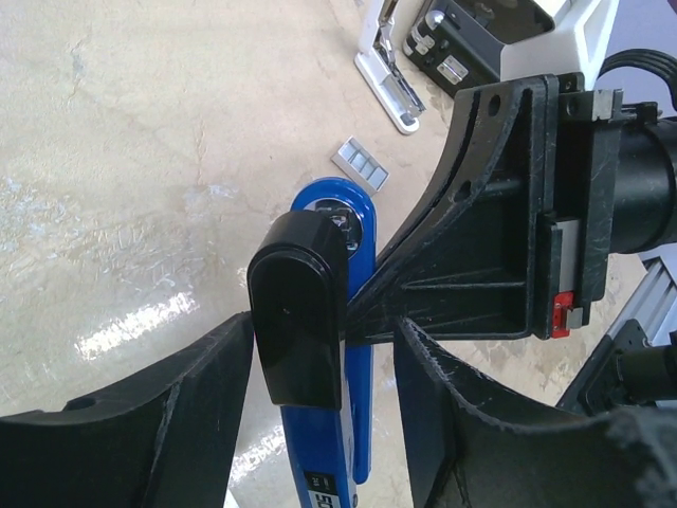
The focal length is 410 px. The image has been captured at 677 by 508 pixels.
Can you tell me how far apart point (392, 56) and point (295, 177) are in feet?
0.610

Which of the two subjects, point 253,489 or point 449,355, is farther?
point 253,489

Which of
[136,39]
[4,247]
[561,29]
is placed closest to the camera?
[561,29]

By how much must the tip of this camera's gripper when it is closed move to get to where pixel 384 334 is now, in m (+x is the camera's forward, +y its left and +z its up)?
(0.027, -0.025, -0.008)

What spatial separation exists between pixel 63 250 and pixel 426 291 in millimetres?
226

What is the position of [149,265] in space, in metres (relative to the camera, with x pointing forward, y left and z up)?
(0.279, 0.133, -0.005)

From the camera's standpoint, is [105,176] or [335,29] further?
[335,29]

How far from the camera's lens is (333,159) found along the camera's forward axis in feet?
1.281

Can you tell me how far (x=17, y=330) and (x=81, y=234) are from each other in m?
0.067

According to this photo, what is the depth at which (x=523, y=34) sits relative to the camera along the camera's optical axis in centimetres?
17.7

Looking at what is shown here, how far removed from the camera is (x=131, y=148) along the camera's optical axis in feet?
0.974

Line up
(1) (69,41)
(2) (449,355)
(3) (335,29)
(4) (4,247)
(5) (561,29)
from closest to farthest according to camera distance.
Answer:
(2) (449,355), (5) (561,29), (4) (4,247), (1) (69,41), (3) (335,29)

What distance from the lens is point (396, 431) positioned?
33.8 centimetres

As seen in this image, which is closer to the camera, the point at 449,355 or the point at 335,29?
the point at 449,355

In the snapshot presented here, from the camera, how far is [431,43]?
1.572 feet

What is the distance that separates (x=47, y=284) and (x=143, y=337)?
0.063m

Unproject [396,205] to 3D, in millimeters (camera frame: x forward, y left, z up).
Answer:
(419, -52, 52)

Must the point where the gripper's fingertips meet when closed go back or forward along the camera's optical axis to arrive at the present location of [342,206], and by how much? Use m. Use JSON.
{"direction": "forward", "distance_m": 0.021}

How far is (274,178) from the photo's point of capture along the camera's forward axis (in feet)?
1.159

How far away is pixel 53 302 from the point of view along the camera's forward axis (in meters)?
0.244

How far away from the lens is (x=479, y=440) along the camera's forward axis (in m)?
0.060

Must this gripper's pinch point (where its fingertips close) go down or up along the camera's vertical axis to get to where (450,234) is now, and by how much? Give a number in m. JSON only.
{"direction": "up", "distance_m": 0.033}

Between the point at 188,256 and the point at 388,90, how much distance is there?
0.951 ft

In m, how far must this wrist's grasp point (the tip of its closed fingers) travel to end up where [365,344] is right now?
0.035

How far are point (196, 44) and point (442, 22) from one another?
0.275 meters

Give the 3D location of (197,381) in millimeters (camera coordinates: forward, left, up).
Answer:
(89, 32, -27)

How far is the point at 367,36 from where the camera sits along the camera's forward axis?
16.88 inches
